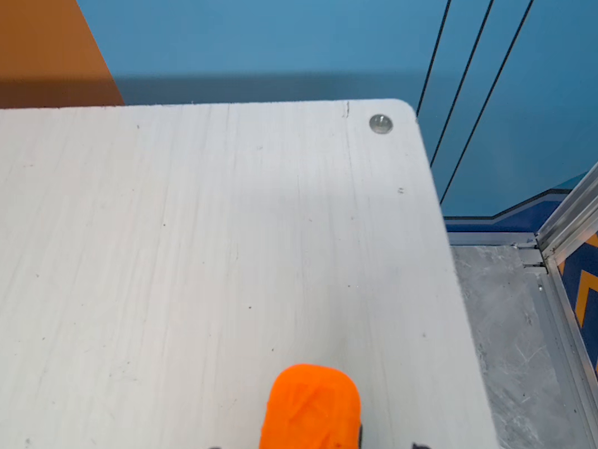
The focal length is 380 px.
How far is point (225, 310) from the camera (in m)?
0.15
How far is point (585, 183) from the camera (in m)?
0.51
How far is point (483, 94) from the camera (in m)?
0.40
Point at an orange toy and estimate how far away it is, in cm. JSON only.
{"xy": [309, 442], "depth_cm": 9.3}
